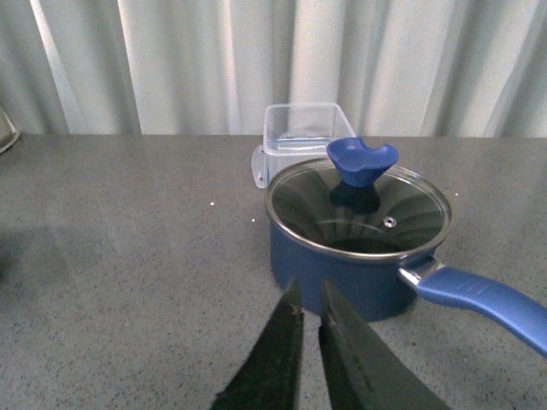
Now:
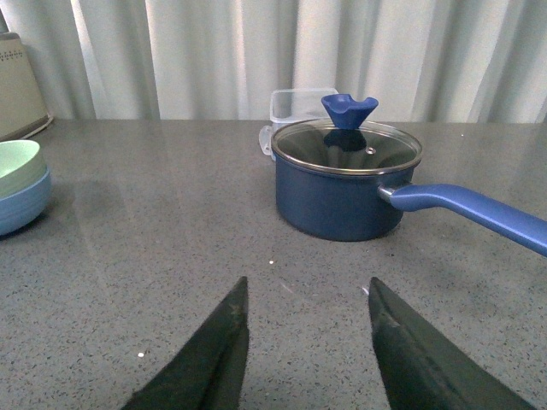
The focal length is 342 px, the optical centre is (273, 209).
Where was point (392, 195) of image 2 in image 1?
[418, 285]
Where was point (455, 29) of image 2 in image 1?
[473, 33]
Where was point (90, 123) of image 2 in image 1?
[61, 140]
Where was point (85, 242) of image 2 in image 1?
[38, 325]
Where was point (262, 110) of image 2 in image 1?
[256, 123]
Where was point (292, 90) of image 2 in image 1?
[289, 104]
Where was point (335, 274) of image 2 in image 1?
hidden
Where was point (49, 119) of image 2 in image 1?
[16, 135]
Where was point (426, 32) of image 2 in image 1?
[441, 38]
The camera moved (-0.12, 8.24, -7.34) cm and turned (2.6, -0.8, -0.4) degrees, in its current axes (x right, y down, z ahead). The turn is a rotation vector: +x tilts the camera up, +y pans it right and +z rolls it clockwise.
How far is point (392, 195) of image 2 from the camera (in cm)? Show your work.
In image 1: (418, 285)
Lens distortion: small
Without the rotation = (418, 285) rotated by (-2.6, 0.8, 0.4) degrees = (425, 303)
Shift in y = 303 − 195 = 108 px
Pixels from centre = 303 − 209 = 94 px
Depth = (focal length × move down − pixels from centre × move ahead) ÷ shift = (342 × 8.24 − 94 × (-7.34)) ÷ 108 = (2818.08 − (-689.96)) ÷ 108 = 3508.04 ÷ 108 = 32.5 cm
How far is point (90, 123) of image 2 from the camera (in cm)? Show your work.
In image 1: (61, 140)
Lens distortion: small
Without the rotation = (61, 140) rotated by (-2.6, 0.8, 0.4) degrees = (70, 155)
Shift in y = 155 − 123 = 32 px
Pixels from centre = 155 − 209 = -54 px
Depth = (focal length × move down − pixels from centre × move ahead) ÷ shift = (342 × 8.24 − (-54) × (-7.34)) ÷ 32 = (2818.08 − 396.36) ÷ 32 = 2421.72 ÷ 32 = 75.7 cm
